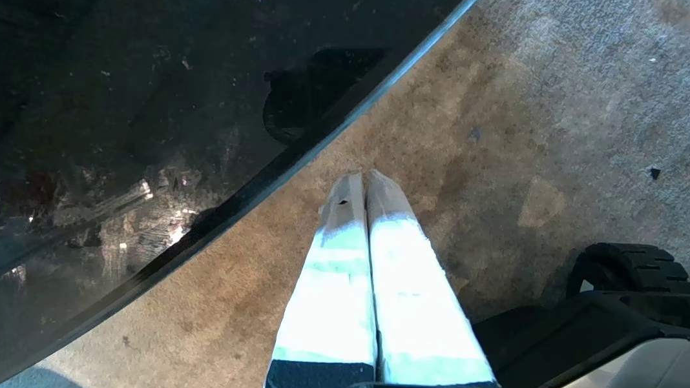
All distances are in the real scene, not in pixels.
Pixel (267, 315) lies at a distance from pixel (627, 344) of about 40 centimetres.
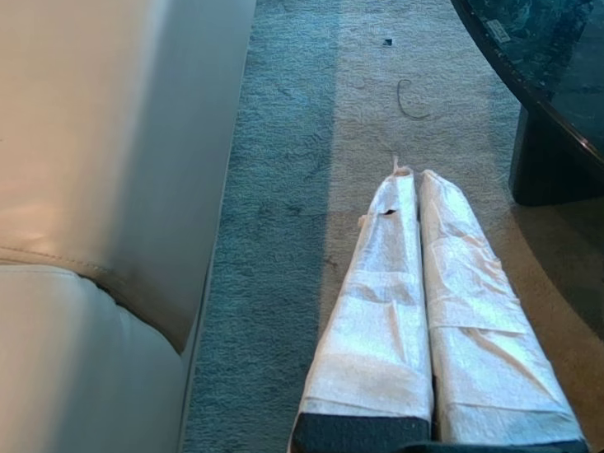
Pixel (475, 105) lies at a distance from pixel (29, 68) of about 72 centimetres.
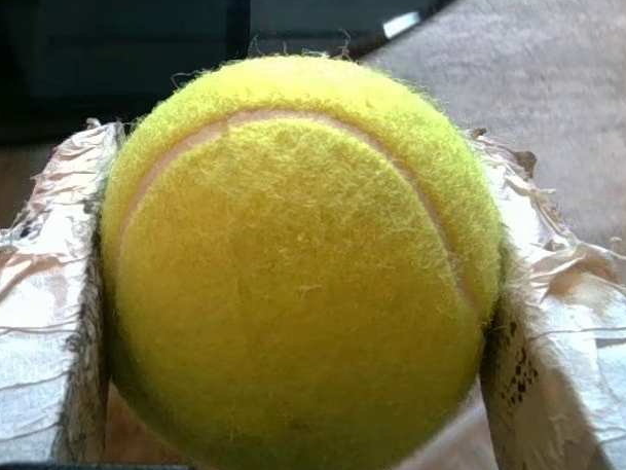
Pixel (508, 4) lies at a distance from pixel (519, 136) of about 25 centimetres.
